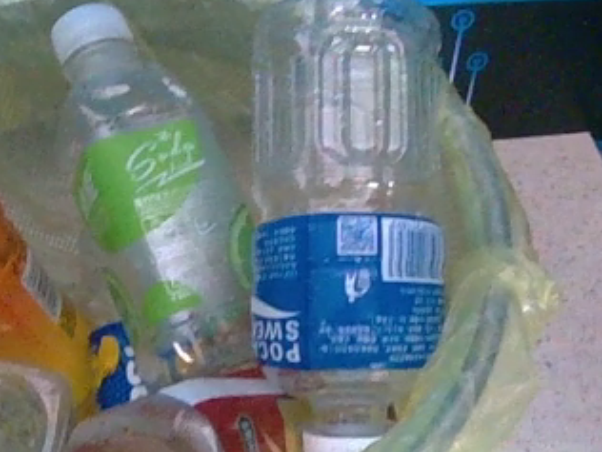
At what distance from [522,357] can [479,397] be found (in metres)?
0.019

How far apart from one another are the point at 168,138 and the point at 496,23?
1.209 ft

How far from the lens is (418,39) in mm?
239

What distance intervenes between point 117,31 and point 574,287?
0.398 meters

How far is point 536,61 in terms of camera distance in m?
0.605

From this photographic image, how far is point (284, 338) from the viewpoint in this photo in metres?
0.223

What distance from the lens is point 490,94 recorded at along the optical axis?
2.053 feet

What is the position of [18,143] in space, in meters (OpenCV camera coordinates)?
(-0.131, -0.038, 0.353)

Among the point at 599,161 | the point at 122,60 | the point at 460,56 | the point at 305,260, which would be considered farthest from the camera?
the point at 599,161

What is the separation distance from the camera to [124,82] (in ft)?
0.958

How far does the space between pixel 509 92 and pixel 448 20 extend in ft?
0.321

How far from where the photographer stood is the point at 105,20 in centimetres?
31.2

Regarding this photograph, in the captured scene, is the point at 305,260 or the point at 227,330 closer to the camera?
the point at 305,260

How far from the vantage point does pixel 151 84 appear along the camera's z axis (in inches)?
11.55

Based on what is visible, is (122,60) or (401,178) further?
(122,60)

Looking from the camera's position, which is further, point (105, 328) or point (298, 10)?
point (105, 328)

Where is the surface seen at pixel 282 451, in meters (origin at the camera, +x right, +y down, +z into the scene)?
(-0.006, 0.070, 0.228)

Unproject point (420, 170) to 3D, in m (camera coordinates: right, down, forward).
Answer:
(0.037, -0.017, 0.236)

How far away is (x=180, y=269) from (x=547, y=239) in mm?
405

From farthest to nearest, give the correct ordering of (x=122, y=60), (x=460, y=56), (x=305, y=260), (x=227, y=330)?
(x=460, y=56), (x=122, y=60), (x=227, y=330), (x=305, y=260)

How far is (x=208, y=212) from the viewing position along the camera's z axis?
0.917ft

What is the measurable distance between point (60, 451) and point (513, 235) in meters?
0.179

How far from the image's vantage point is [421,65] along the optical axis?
240 millimetres
